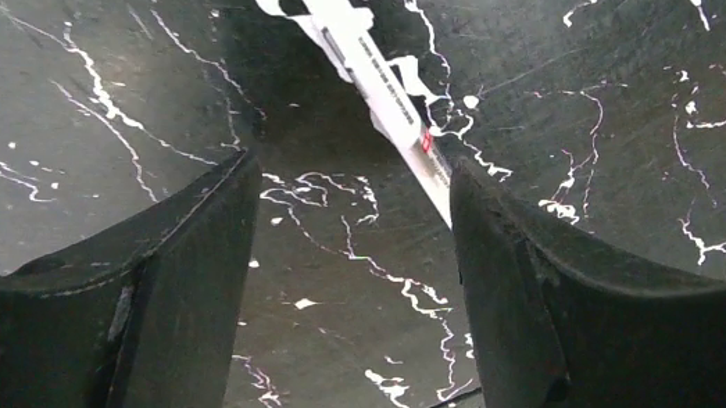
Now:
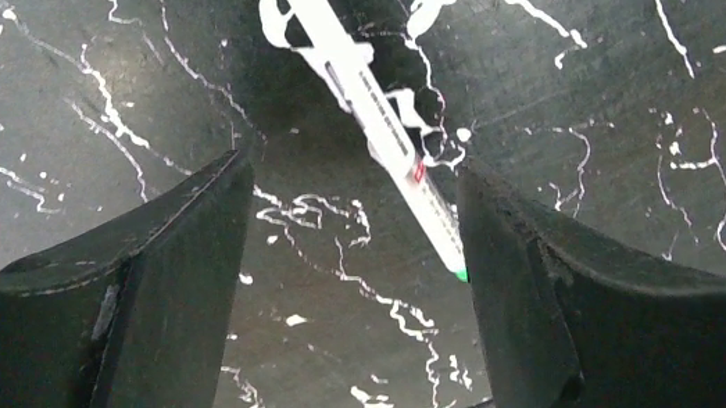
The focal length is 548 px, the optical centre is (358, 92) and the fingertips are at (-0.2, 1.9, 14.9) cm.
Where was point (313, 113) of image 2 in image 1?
[312, 85]
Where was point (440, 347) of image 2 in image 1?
[455, 325]
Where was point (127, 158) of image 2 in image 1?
[120, 142]
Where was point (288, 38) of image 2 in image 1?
[282, 5]
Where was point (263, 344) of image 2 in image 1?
[273, 330]
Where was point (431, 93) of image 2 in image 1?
[435, 59]
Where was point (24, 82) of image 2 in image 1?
[7, 65]
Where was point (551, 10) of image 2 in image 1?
out of view
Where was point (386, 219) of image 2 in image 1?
[394, 194]
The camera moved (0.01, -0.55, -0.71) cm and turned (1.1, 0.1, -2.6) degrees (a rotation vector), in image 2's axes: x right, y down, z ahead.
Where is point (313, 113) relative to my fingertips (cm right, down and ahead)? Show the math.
In image 1: (312, 85)
Lens distortion: small
Without the rotation = (312, 85) rotated by (-1.1, -0.1, 2.6) degrees = (311, 93)
Disparity in y = 93 - 113 = -20 px
Pixels from centre = 93 - 92 = 1 px
Depth = (focal length * move down - pixels from centre * move ahead) / disparity = (548 * (-0.55) - 1 * (-0.71)) / (-20) = (-301.4 - (-0.71)) / (-20) = -300.69 / (-20) = 15.0 cm
Right of the camera = (x - centre x) * depth / focal length = (313 - 358) * 15.0 / 548 = -1.2 cm
Down from the camera = (y - centre y) * depth / focal length = (113 - 92) * 15.0 / 548 = 0.6 cm
From the fingertips = (right, down, depth) - fingertips = (-1.2, 0.6, 15.0) - (-0.2, 1.9, 14.9) = (-1.0, -1.3, 0.1) cm
Would closing now pinch that exact spot? maybe
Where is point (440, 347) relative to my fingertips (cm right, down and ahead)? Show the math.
In image 1: (455, 325)
Lens distortion: small
Without the rotation = (455, 325) rotated by (-1.1, -0.1, 2.6) degrees = (444, 342)
Disparity in y = 342 - 347 = -5 px, too small to triangulate
Depth by eye: about 22.1 cm
Right of the camera = (x - centre x) * depth / focal length = (440 - 358) * 22.1 / 548 = 3.3 cm
Down from the camera = (y - centre y) * depth / focal length = (347 - 92) * 22.1 / 548 = 10.3 cm
From the fingertips = (right, down, depth) - fingertips = (3.3, 10.3, 22.1) - (-0.2, 1.9, 14.9) = (3.5, 8.4, 7.2) cm
Would closing now pinch that exact spot? no
